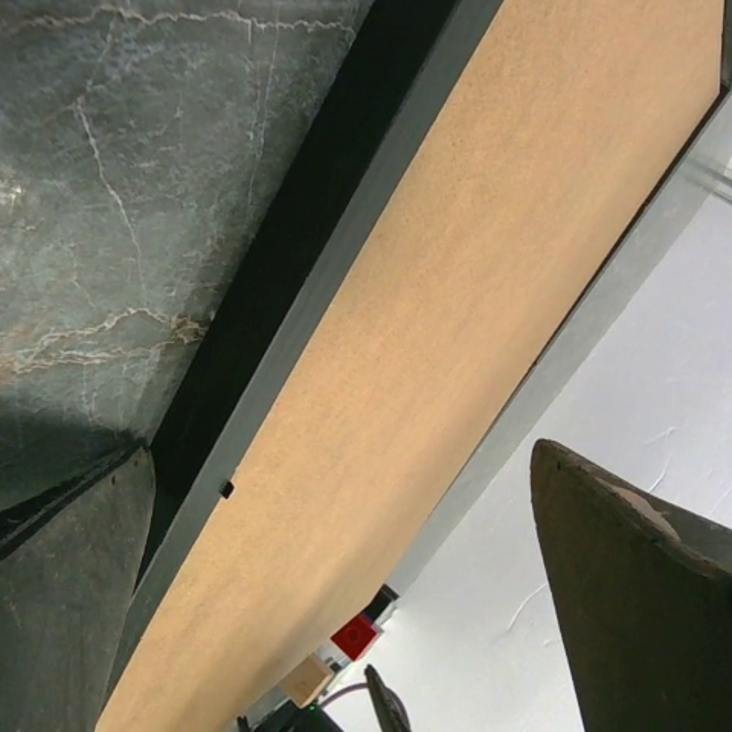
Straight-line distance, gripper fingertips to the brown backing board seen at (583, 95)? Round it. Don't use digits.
Sixteen centimetres
